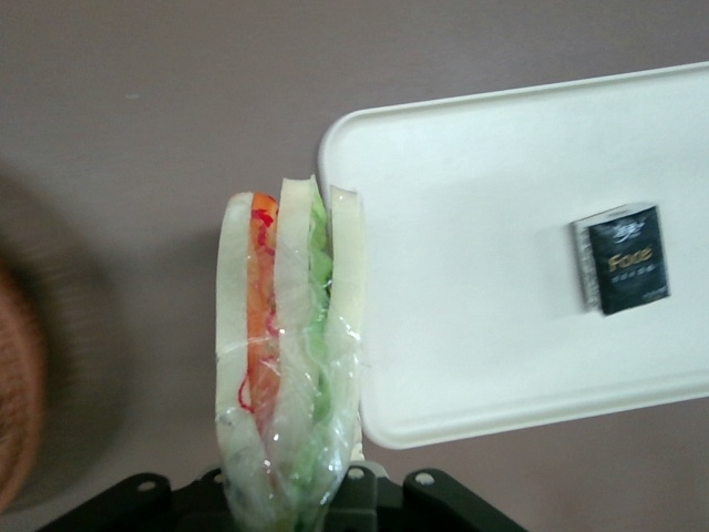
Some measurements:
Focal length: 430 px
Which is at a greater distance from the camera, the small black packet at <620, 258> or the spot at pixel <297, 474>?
the small black packet at <620, 258>

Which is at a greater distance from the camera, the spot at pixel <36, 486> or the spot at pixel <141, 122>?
the spot at pixel <36, 486>

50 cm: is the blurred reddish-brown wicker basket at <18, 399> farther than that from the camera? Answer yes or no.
no

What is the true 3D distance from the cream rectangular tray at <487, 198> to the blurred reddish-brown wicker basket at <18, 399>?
35.3 cm

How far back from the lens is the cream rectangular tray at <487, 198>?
32.7 cm

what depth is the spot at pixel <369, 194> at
32.0 cm

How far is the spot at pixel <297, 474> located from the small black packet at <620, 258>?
29.9 cm

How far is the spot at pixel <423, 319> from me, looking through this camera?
34.2 cm

